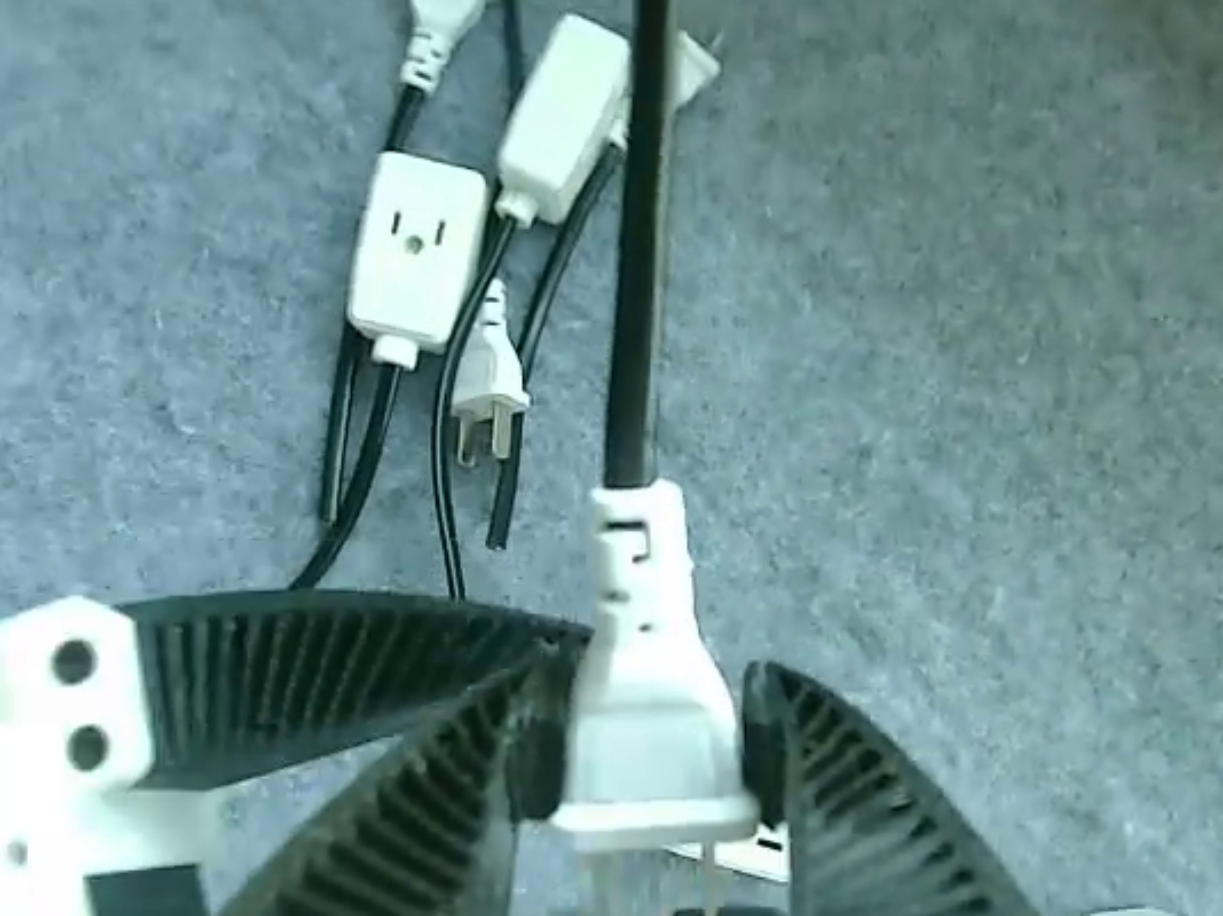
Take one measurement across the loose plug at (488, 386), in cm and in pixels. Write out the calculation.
Real size ~ 4.4 cm
Endpoints: (479, 308), (497, 458)
Size in the image = sqrt((497 - 479)**2 + (458 - 308)**2) = 151 px
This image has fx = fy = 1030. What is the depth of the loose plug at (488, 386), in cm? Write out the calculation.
Distance = focal length * real size / size in the image = 1030 * 4.4 / 151 = 30.0 cm
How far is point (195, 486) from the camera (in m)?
0.293
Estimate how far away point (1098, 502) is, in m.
0.314
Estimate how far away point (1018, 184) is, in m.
0.324
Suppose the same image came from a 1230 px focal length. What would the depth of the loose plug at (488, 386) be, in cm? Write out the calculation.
Distance = focal length * real size / size in the image = 1230 * 4.4 / 151 = 35.8 cm
